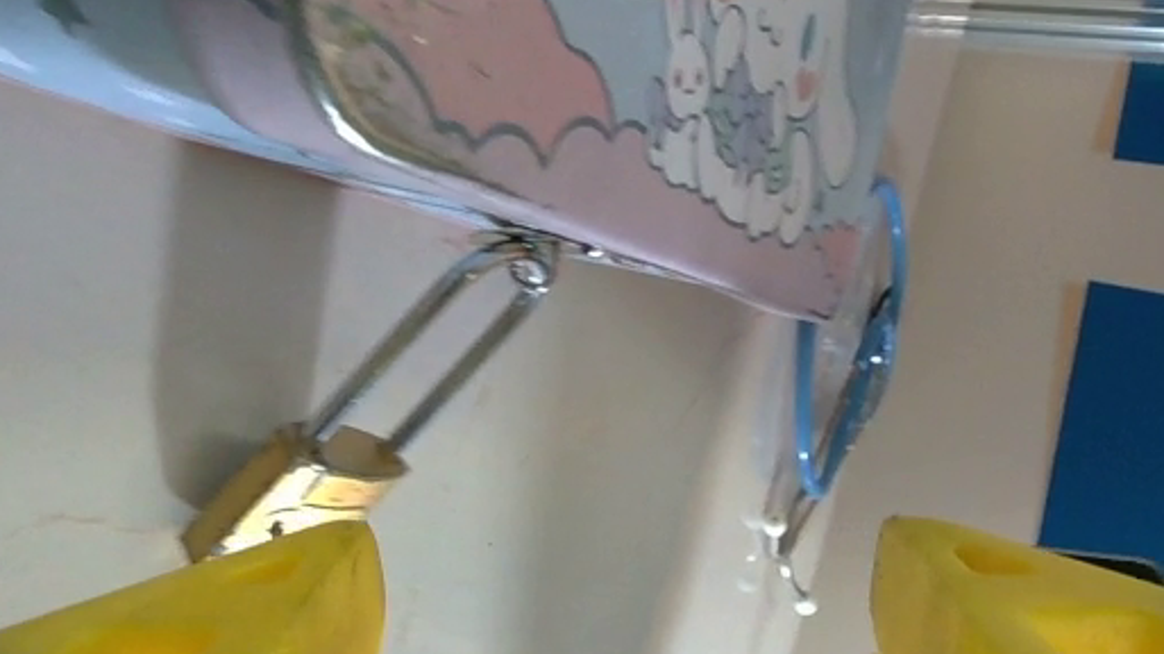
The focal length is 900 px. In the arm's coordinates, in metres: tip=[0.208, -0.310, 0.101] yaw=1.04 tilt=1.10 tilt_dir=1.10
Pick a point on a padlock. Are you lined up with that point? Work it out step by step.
Padlock: at (287, 493)
Spot straight below the gripper: (109, 374)
Error right in the image: about 0.011 m
Error up in the image: about -0.023 m
Image right, in the arm's axes = (cos(yaw), sin(yaw)) = (cos(1.04), sin(1.04)) = (0.506, 0.862)
Image up, in the arm's axes = (-sin(yaw), cos(yaw)) = (-0.862, 0.506)
Move = error right * image right + error up * image up = 0.011 * (0.506, 0.862) + (-0.023) * (-0.862, 0.506) = (0.025, -0.002) m
Target = tip + move = (0.208, -0.310) + (0.025, -0.002) = (0.233, -0.312) m
Distance to move = sqrt(0.025^2 + (-0.002)^2) = 0.025 m
Lined up (within 0.02 m)? 0.025 >= 0.02, so no
